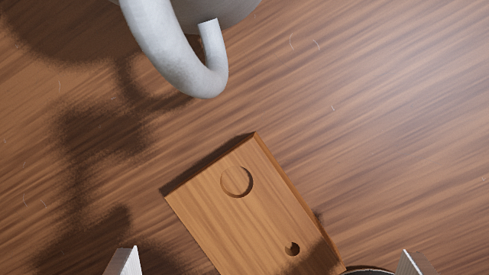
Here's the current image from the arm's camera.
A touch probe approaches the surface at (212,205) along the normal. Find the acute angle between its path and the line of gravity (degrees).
0
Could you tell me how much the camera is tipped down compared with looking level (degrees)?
80
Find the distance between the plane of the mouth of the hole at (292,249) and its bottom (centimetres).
0.7
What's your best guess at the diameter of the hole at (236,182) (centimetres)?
1.7
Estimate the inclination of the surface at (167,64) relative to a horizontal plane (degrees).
51
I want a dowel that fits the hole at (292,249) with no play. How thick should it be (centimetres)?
0.8
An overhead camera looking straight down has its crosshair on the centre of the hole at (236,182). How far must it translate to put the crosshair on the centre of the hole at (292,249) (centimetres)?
4.5
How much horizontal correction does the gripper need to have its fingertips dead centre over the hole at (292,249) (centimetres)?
1.8
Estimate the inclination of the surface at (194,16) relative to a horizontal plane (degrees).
87
